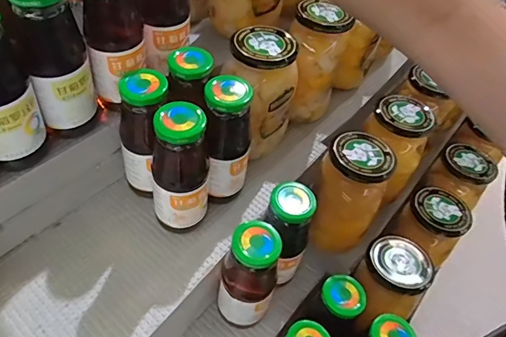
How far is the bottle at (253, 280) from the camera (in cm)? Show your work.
Endpoints: (256, 219), (239, 327)
Actual span: about 11.9 cm
Apparent span = sqrt((256 - 239)^2 + (327 - 219)^2) = 109 px
Focal length: about 410 px
Distance = focal length * actual span / apparent span = 410 * 11.9 / 109 = 44.8 cm
